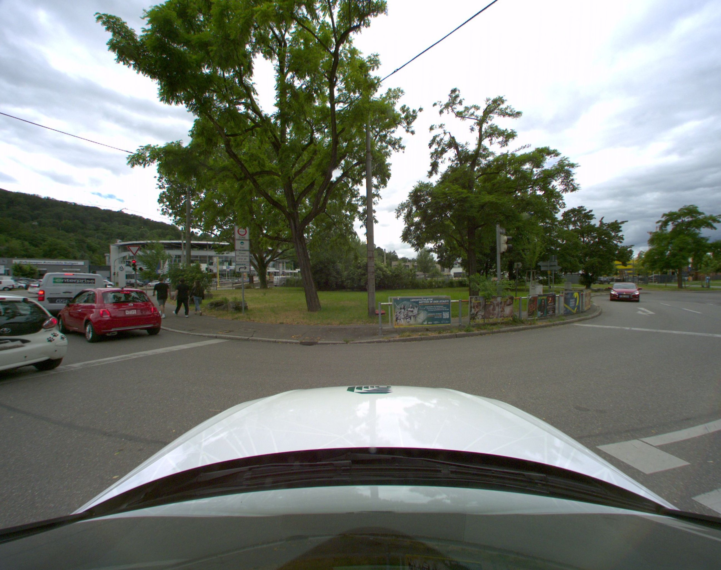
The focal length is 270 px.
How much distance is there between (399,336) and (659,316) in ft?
40.6

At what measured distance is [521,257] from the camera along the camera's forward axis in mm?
26964

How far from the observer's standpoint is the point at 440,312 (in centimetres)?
848

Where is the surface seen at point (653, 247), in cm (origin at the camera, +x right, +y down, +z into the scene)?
(4831, -602, 4528)

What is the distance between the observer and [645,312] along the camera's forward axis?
1336cm

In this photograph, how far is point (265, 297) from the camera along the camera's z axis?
66.3 feet

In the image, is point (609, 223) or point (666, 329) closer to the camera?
point (666, 329)

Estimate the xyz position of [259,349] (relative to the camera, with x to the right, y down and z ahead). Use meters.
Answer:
(-2.82, 1.73, 7.18)

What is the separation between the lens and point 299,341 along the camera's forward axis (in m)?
7.87

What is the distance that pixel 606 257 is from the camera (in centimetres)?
3805

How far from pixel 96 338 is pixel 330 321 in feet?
22.2

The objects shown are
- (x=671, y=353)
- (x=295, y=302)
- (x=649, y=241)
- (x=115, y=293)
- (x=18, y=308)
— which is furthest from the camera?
(x=649, y=241)

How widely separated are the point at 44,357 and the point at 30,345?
28 centimetres

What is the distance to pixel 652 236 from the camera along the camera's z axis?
45.0 metres

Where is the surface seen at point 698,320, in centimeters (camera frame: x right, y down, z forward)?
(1265, 140, 1026)

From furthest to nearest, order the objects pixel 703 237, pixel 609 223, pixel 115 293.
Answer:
pixel 703 237
pixel 609 223
pixel 115 293

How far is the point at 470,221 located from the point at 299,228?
339 inches

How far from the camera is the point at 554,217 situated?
94.9 feet

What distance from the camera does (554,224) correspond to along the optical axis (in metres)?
30.1

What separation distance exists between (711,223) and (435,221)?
180 ft

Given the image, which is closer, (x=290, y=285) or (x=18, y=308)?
(x=18, y=308)

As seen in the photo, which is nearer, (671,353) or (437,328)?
(671,353)

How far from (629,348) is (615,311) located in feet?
34.6
